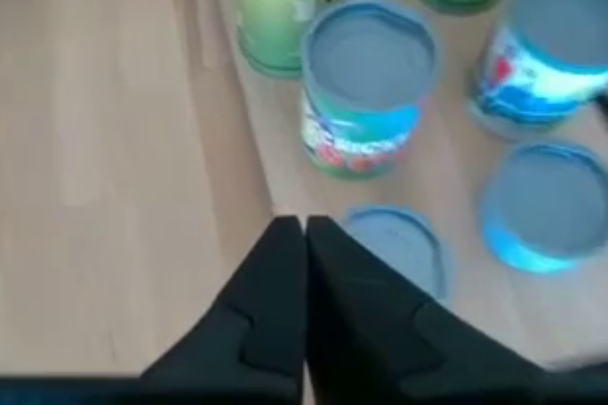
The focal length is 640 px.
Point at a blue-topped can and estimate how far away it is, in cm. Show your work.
Position in the image: (552, 206)
Edge pixels: (492, 253), (601, 163)
Size in pixels = √((601 - 492)² + (253 - 163)²) = 141 px
True size ≈ 6.9 cm
Distance = focal length · true size / size in pixels = 640 · 6.9 / 141 = 31.3 cm
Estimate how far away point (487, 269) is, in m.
0.33
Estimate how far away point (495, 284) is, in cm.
32.8
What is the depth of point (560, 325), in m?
0.32
